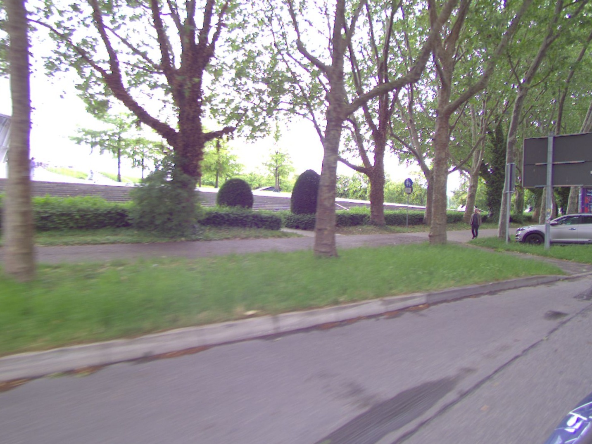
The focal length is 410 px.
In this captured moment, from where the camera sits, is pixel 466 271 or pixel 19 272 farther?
pixel 466 271

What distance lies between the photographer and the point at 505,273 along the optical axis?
8764mm

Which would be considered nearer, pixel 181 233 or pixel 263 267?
pixel 263 267

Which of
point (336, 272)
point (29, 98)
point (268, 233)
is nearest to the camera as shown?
point (29, 98)

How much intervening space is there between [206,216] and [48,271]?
36.9 ft

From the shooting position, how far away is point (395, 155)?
36.2 m

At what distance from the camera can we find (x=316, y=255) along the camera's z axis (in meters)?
10.4

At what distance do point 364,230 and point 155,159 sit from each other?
12.9 meters

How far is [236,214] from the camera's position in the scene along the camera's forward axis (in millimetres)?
18443

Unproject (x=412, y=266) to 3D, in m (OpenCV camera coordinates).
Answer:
(2.11, 0.78, 7.84)

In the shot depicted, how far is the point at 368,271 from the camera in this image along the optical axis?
762 centimetres

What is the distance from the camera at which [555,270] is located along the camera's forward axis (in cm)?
1030

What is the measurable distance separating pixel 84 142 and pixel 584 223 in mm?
39206

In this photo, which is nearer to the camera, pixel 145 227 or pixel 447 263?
pixel 447 263

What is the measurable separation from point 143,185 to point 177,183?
1.14 m

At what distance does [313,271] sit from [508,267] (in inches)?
176

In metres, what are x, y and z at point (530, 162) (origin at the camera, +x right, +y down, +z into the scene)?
(9.34, -2.31, 17.49)

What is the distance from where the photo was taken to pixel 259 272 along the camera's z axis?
7348 mm

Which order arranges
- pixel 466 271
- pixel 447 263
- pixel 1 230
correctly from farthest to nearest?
pixel 1 230 > pixel 447 263 > pixel 466 271

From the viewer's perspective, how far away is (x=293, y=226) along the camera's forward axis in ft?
77.2

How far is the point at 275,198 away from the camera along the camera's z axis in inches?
1404

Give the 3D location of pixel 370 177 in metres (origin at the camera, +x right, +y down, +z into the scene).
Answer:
(4.52, -2.62, 25.68)

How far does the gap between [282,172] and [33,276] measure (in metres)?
53.7
